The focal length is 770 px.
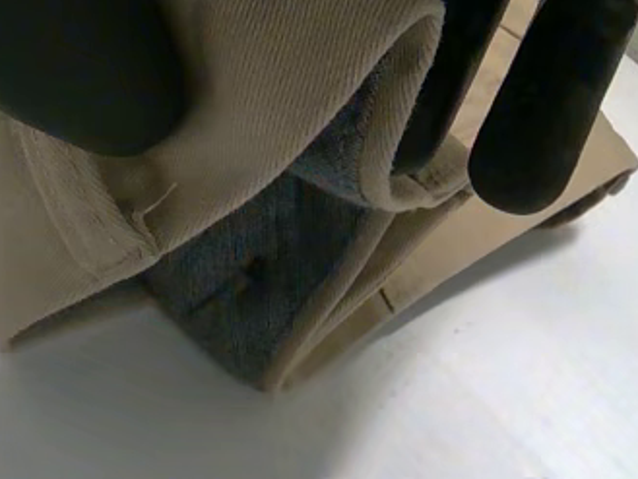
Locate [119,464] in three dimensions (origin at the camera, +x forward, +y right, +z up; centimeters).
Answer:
(14.7, -3.8, -4.3)

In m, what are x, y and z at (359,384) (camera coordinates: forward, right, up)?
(0.190, 0.010, -0.035)

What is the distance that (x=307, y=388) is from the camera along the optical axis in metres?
0.180

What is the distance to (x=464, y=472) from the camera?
0.189 metres

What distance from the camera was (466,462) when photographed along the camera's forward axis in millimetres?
192

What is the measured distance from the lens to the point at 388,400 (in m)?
0.192

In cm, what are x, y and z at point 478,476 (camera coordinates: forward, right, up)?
(19.0, 3.8, -5.7)

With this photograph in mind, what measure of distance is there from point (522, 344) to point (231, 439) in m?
0.110

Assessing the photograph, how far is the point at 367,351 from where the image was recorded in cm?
19.9

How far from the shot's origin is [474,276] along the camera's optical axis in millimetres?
250

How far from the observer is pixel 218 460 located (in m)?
0.158

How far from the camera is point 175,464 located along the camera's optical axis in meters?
0.153

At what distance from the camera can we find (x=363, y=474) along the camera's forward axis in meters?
0.173
